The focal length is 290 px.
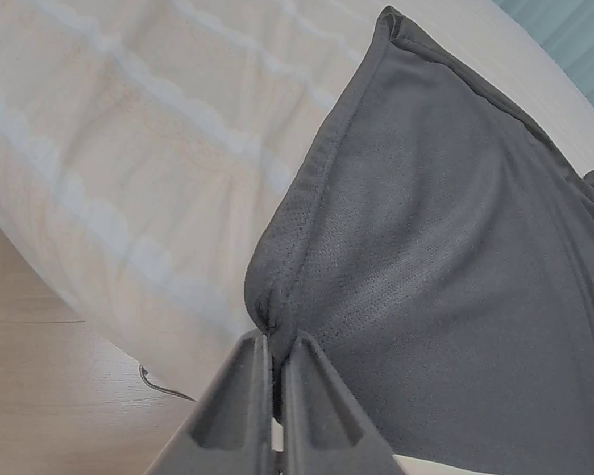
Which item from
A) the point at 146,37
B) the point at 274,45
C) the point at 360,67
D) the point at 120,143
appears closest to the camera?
the point at 120,143

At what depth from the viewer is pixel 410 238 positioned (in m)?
0.159

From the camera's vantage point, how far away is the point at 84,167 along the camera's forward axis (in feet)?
0.376

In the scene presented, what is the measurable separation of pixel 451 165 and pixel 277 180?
13.6cm

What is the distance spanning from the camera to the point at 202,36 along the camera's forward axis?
0.164 m

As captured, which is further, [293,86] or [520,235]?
[520,235]

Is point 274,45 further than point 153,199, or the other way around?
point 274,45

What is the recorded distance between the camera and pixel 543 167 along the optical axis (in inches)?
10.69

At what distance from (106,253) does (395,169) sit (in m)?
0.164

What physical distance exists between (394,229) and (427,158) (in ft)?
0.237

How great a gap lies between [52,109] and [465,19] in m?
0.671

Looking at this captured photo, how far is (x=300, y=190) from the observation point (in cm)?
14.1

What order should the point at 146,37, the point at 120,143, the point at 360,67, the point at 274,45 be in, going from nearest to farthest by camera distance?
the point at 120,143
the point at 146,37
the point at 274,45
the point at 360,67

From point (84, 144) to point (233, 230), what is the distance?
0.085 meters

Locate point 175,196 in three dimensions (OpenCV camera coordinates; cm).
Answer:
(-5.6, -1.8, 12.9)

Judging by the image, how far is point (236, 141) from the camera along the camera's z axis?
5.89 inches

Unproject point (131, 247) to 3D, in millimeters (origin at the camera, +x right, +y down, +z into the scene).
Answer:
(-72, 6, 117)

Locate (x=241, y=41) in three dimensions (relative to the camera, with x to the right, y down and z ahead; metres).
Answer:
(-0.039, -0.137, 0.176)

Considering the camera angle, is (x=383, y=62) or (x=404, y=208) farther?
(x=383, y=62)

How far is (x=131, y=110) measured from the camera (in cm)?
13.0

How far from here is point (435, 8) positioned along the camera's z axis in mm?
376

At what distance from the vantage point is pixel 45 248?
0.113 metres

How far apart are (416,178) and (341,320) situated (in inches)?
4.10
